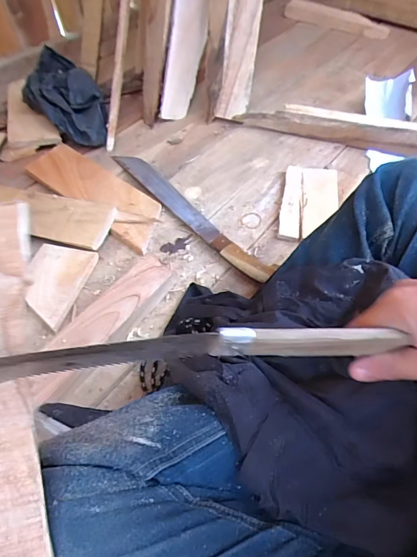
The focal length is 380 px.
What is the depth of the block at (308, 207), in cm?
67.7
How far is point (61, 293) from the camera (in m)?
0.562
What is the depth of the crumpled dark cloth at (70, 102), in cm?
78.2
